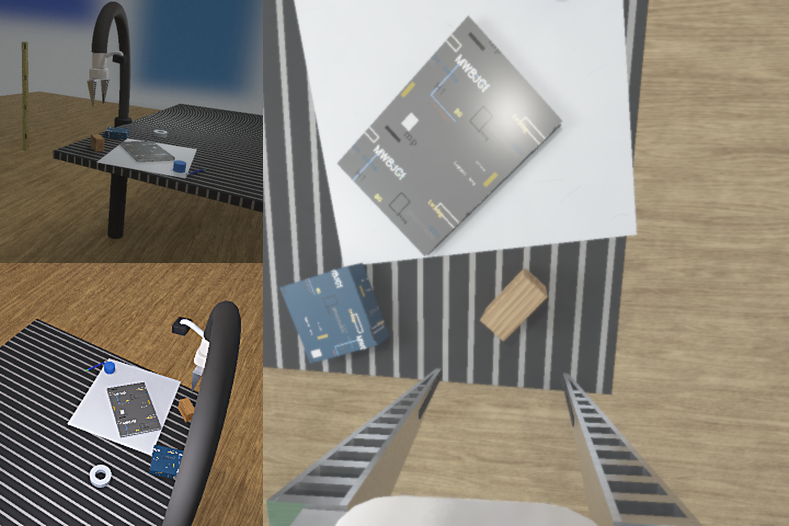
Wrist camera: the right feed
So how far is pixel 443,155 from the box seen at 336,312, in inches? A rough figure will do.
8
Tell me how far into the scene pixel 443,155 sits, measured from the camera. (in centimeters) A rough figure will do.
29
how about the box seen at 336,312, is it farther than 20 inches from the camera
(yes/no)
No.
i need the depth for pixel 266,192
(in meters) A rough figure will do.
0.31
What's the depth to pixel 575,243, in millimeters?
317
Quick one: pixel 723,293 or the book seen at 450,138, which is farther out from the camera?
pixel 723,293
